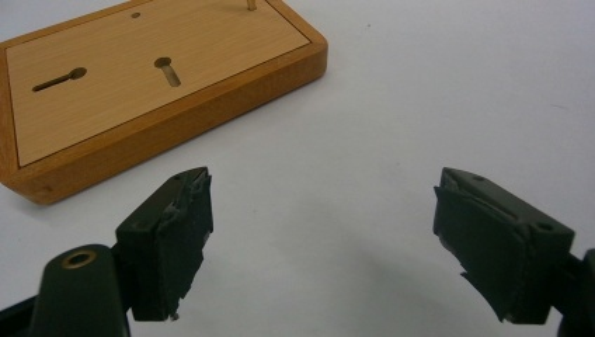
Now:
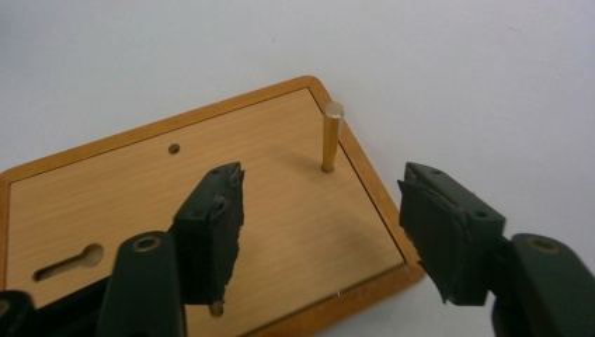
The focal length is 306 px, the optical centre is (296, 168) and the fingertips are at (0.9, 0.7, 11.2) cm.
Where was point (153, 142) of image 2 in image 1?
[119, 14]
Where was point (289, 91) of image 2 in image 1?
out of view
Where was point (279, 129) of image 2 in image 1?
out of view
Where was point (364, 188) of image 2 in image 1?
[279, 13]
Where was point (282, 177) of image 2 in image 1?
[218, 17]
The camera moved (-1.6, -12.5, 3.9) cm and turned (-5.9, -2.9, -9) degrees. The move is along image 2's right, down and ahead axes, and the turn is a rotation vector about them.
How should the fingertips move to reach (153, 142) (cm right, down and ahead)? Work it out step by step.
Match in image 1: (119, 14)
Lens distortion: small
Corrected for the turn = (119, 14) rotated by (5.9, 2.9, 9) degrees = (158, -49)
Parallax in y = -49 − 142 = -191 px
Pixels from centre = -49 − 168 = -217 px
Depth = (focal length × move down − pixels from centre × move ahead) / parallax = (306 × (-12.5) − (-217) × 3.9) / (-191) = (-3825 − (-846.3)) / (-191) = -2978.7 / (-191) = 15.6 cm
Right of the camera = (x − centre x) × depth / focal length = (153 − 296) × 15.6 / 306 = -7.3 cm
Down from the camera = (y − centre y) × depth / focal length = (142 − 168) × 15.6 / 306 = -1.3 cm
Offset = (right, down, depth) − fingertips = (-7.3, -1.3, 15.6) − (0.9, 0.7, 11.2) = (-8.2, -2.0, 4.4) cm
If I closed now, would that point be between the fingertips? no
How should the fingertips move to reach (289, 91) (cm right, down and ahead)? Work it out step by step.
Match in image 1: out of view, so can't triangulate
Depth by eye ≈ 16.7 cm
Right of the camera = (x − centre x) × depth / focal length = (289 − 296) × 16.7 / 306 = -0.4 cm
Down from the camera = (y − centre y) × depth / focal length = (91 − 168) × 16.7 / 306 = -4.2 cm
Offset = (right, down, depth) − fingertips = (-0.4, -4.2, 16.7) − (0.9, 0.7, 11.2) = (-1.3, -4.9, 5.5) cm
If I closed now, would that point be between the fingertips? no
